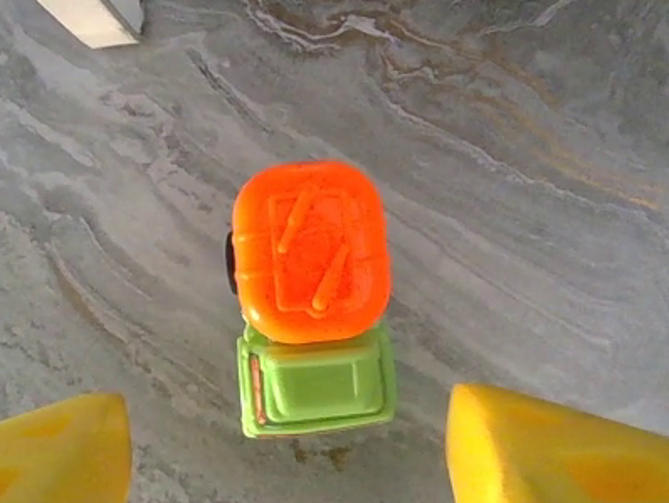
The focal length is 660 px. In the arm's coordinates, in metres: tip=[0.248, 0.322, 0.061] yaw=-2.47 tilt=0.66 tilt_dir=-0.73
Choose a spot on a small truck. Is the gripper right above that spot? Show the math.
Small truck: at (311, 298)
Spot straight below the gripper: (298, 407)
Error right in the image ≈ 0.004 m
Error up in the image ≈ 0.018 m
Image right, in the arm's axes = (cos(yaw), sin(yaw)) = (cos(-2.47), sin(-2.47)) = (-0.783, -0.622)
Image up, in the arm's axes = (-sin(yaw), cos(yaw)) = (0.622, -0.783)
Move = error right × image right + error up × image up = 0.004 × (-0.783, -0.622) + 0.018 × (0.622, -0.783) = (0.008, -0.017) m
Target = tip + move = (0.248, 0.322) + (0.008, -0.017) = (0.256, 0.305) m
Distance to move = √(0.008² + (-0.017)²) = 0.019 m
Lined up (within 0.02 m)? 0.019 < 0.02, so yes
